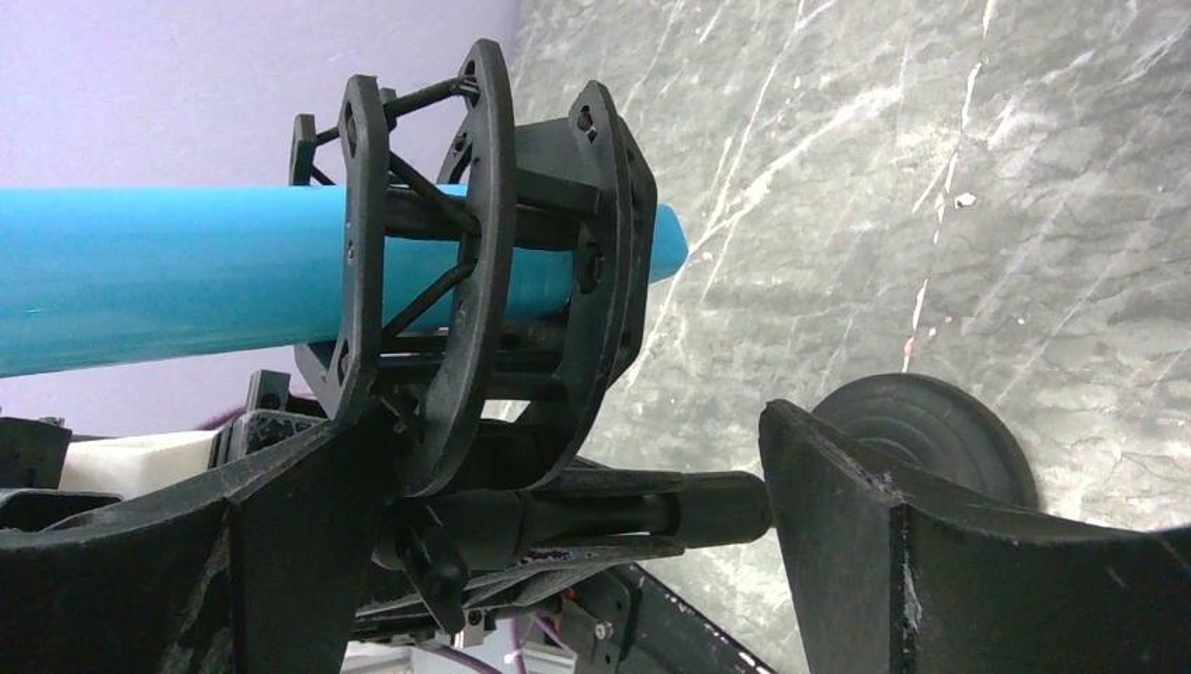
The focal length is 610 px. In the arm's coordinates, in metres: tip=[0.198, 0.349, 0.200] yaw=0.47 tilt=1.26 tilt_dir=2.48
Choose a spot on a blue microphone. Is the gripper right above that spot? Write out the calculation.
Blue microphone: pixel (167, 275)
Where the gripper would land: (943, 421)
Error right in the image ≈ 0.001 m
Error up in the image ≈ 0.021 m
Image right, in the arm's axes = (cos(yaw), sin(yaw)) = (cos(0.47), sin(0.47)) = (0.892, 0.453)
Image up, in the arm's axes = (-sin(yaw), cos(yaw)) = (-0.453, 0.892)
Move = error right · image right + error up · image up = 0.001 · (0.892, 0.453) + 0.021 · (-0.453, 0.892) = (-0.009, 0.019) m
Goal = tip + move = (0.198, 0.349) + (-0.009, 0.019) = (0.189, 0.368) m
Length of the move = √((-0.009)² + 0.019²) = 0.021 m
Lined up (within 0.02 m)? 0.021 ≥ 0.02, so no
